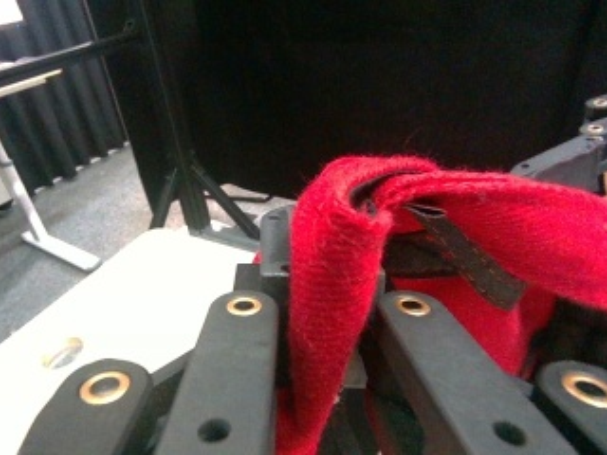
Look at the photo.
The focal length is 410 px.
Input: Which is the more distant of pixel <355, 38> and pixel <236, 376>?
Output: pixel <355, 38>
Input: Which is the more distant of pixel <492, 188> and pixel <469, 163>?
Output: pixel <469, 163>
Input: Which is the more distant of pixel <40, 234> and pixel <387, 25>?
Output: pixel <40, 234>
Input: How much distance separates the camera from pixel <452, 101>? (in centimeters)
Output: 112.3 cm
